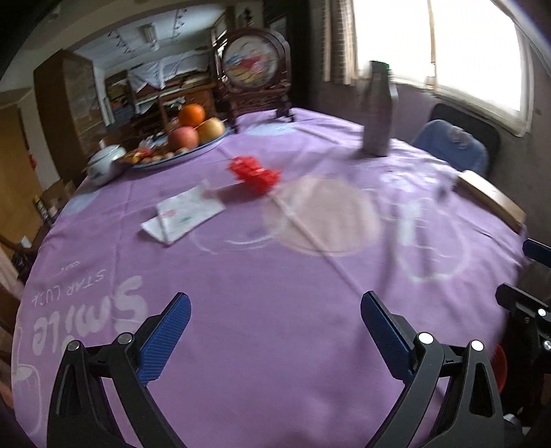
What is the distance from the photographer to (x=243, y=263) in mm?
208

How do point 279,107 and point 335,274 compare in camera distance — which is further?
point 279,107

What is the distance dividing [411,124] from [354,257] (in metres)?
1.235

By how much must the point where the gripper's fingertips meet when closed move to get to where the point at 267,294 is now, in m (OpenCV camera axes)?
(-0.008, 0.018, 0.048)

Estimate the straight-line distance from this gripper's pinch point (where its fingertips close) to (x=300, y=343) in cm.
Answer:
5.3

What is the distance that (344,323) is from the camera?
151 millimetres

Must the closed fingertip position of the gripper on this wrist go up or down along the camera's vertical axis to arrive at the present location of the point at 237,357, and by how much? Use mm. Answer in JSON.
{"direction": "down", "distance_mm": 58}

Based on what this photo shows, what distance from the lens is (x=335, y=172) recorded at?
0.337 meters

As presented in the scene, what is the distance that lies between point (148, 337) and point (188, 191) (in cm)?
27.5

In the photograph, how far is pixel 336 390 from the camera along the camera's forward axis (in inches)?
4.36

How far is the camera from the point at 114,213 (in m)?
0.312

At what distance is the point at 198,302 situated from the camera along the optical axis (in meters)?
0.176

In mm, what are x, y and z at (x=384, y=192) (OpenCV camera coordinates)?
(162, -63, 284)

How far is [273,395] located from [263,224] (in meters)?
0.182

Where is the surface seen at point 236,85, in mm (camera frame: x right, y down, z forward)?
(-125, -464, 535)

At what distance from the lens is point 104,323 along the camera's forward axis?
153 mm

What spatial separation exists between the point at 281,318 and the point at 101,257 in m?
0.268

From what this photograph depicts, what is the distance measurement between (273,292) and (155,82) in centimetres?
538.0

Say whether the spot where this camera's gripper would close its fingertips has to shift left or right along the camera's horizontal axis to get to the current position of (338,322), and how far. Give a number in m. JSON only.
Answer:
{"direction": "right", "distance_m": 0.050}

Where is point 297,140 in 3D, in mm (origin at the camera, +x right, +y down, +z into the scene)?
(50, -229, 478)

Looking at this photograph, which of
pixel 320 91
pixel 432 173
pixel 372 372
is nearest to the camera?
pixel 372 372

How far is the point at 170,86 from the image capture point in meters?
3.465

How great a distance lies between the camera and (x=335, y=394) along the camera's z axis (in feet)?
0.358

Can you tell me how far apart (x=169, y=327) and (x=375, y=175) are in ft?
1.160

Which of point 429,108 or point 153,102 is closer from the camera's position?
point 429,108

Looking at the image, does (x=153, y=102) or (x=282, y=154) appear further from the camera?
(x=153, y=102)

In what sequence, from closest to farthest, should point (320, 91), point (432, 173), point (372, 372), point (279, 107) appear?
1. point (372, 372)
2. point (432, 173)
3. point (279, 107)
4. point (320, 91)
